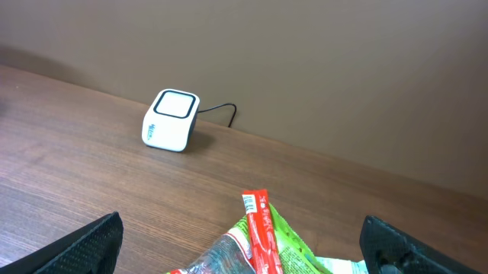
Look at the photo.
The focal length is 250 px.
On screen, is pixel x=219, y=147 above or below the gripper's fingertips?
above
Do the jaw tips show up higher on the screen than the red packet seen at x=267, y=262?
yes
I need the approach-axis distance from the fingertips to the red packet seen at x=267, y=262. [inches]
~4.2 inches
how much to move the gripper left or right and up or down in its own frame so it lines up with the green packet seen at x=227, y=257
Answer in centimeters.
1.6 centimeters to the left / 15.8 centimeters down
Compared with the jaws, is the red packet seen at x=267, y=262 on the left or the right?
right
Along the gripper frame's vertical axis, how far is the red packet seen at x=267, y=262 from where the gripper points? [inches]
6.1 inches down
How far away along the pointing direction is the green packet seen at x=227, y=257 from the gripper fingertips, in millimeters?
~115 millimeters
